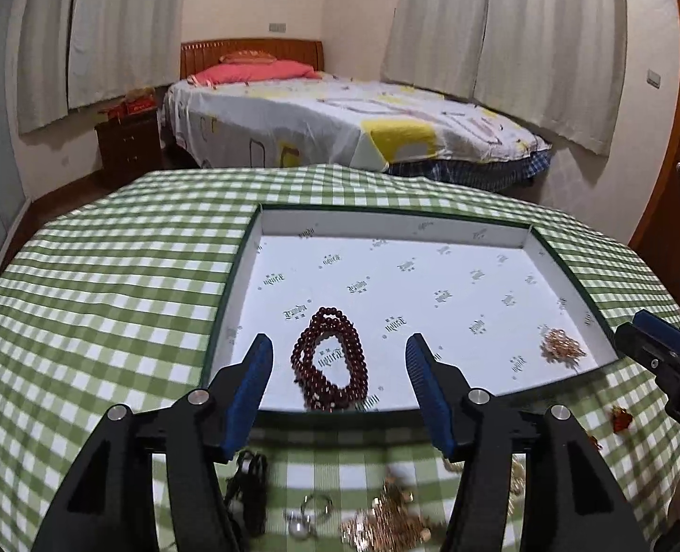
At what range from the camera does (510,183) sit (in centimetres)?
111.6

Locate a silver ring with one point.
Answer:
(311, 516)

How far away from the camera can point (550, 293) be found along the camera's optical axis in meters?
0.269

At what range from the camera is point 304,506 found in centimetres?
12.0

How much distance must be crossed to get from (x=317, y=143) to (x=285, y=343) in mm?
503

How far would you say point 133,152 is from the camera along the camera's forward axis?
148.9 cm

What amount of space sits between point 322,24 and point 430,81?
1504 millimetres

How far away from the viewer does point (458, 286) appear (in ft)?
0.866

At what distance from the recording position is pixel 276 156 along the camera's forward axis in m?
0.712

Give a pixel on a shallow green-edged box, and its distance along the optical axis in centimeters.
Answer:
(434, 227), 31.1 centimeters

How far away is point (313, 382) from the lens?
16.8cm

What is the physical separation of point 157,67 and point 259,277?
7.570 ft

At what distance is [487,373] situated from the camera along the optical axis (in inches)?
7.56

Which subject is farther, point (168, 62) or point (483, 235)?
point (168, 62)

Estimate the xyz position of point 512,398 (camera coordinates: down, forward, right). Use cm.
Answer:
(7.7, 14.7, 10.7)

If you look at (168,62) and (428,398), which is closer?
(428,398)

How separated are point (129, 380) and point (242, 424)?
152 millimetres

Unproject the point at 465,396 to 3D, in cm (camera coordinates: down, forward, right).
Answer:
(3.6, 7.5, 3.7)

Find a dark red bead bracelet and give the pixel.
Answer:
(314, 336)

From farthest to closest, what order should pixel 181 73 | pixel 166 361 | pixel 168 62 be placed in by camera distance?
pixel 181 73 → pixel 168 62 → pixel 166 361
